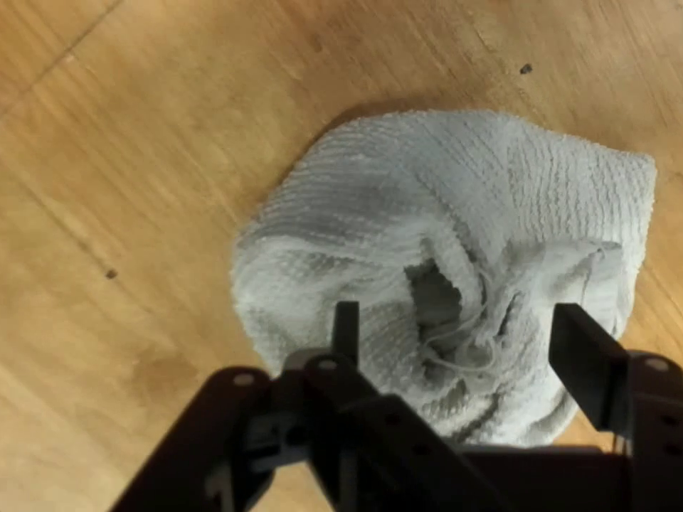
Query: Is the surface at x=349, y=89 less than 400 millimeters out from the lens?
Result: Yes.
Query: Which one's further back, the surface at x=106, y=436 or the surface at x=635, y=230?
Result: The surface at x=106, y=436.
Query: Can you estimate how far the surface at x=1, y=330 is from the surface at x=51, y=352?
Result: 27 millimeters.
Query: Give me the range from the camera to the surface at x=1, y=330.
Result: 280 millimeters.
